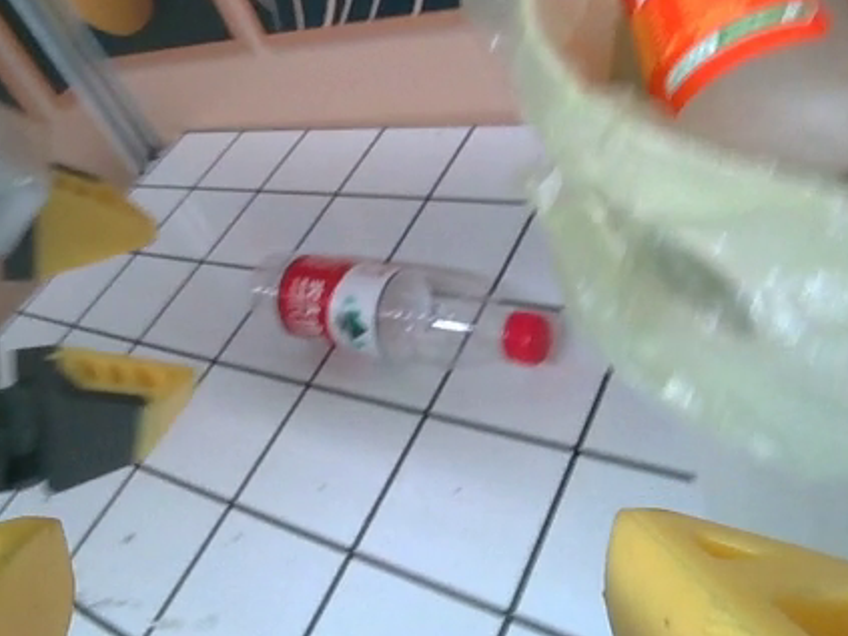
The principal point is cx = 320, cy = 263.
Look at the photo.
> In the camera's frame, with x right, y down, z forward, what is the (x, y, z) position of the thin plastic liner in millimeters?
(79, 7, 133)
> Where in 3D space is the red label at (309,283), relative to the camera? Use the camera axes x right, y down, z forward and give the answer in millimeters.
(-7, 14, 551)
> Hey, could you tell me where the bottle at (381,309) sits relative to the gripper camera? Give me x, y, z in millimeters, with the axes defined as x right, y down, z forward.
(40, 30, 512)
